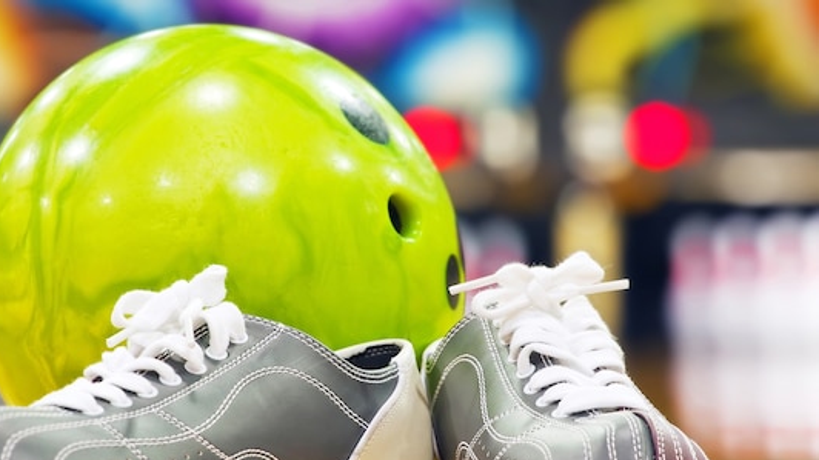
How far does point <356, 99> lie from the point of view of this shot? 109.5 cm
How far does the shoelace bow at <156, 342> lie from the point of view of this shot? 91.6 cm
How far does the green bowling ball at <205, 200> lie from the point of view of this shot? 101.0 cm
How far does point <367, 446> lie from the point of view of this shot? 94.4 cm
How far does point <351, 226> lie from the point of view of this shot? 103.4 cm
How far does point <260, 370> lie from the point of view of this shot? 92.4 cm
